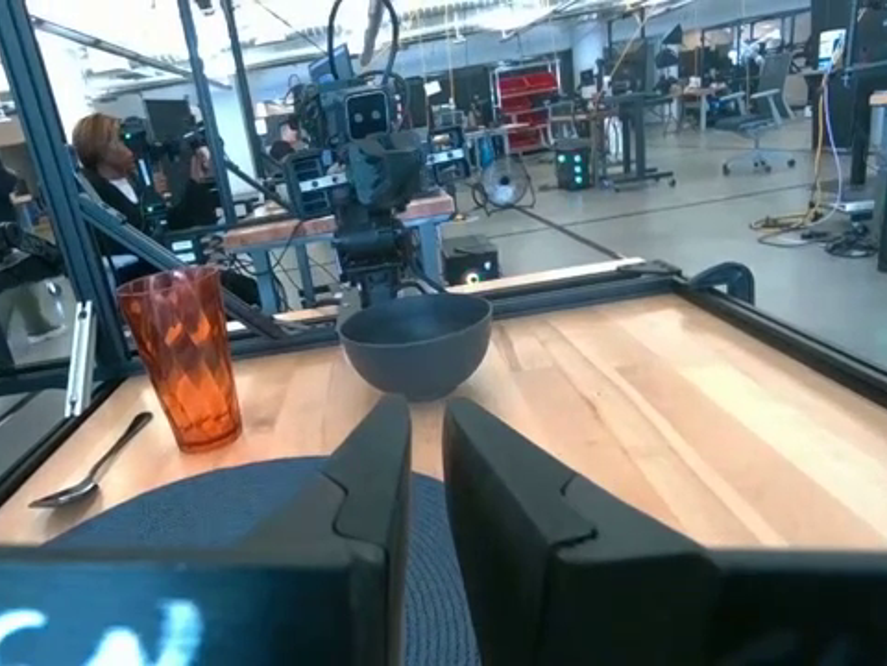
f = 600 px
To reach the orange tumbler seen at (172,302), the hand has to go left.
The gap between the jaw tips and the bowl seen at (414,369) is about 43.2 cm.
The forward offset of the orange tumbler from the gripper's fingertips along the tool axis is 39.6 cm.
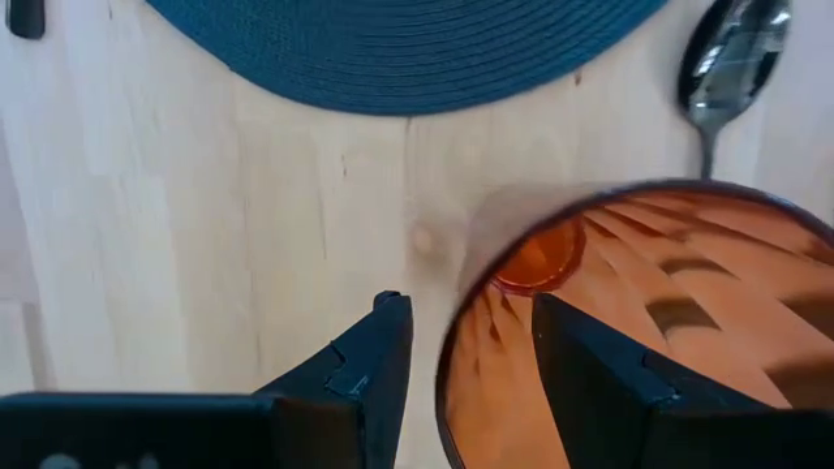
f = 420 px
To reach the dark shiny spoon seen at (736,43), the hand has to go right.
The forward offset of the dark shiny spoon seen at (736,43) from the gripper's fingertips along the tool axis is 13.4 cm.
